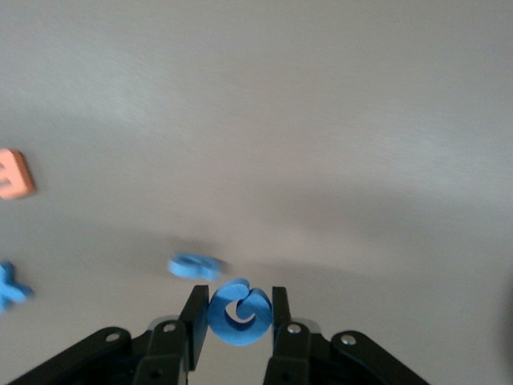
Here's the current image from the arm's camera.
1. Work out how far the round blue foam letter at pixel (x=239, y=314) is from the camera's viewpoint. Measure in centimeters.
15.3 cm
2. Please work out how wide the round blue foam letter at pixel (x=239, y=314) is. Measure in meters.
0.032 m
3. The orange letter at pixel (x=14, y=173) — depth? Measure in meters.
0.209 m
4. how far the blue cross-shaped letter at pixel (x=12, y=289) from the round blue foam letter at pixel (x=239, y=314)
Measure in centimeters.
18.2 cm
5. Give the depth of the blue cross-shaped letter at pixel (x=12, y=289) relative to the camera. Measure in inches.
8.7 in
